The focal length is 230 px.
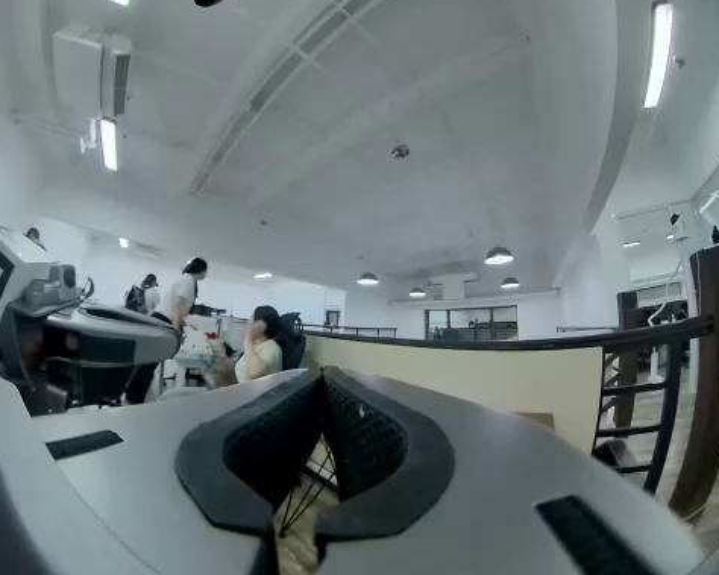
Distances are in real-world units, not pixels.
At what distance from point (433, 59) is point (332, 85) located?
1101mm

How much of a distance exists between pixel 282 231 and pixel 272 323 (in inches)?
150.76

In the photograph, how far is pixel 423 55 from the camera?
1.591 metres

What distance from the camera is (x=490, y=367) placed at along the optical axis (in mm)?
898

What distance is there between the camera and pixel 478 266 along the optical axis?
595.0 cm

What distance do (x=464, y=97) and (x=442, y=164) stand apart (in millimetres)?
1108

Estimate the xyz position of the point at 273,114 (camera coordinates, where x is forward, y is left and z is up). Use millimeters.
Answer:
(2227, 1010, 2147)

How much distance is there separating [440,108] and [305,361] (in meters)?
3.005

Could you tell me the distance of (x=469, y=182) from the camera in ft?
11.162

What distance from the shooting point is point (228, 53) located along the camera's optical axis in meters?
1.309

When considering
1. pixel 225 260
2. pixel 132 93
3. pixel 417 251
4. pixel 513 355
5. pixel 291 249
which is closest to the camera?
pixel 513 355

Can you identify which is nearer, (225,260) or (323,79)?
(323,79)

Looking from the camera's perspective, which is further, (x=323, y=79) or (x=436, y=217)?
(x=436, y=217)

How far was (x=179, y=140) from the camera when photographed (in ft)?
7.400

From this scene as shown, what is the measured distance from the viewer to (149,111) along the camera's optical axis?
1640 millimetres

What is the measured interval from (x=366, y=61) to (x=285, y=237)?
3755 mm

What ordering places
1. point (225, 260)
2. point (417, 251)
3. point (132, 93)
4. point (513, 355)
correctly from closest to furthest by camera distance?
point (513, 355)
point (132, 93)
point (225, 260)
point (417, 251)

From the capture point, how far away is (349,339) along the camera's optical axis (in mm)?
1387

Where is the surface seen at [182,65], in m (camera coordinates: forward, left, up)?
(1.266, 1.758, 2.280)

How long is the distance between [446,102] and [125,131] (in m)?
4.423

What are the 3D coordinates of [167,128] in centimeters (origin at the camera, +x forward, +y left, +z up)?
(198.8, 257.0, 214.3)

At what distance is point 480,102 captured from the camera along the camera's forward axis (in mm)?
2058

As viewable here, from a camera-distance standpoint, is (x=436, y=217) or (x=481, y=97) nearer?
(x=481, y=97)
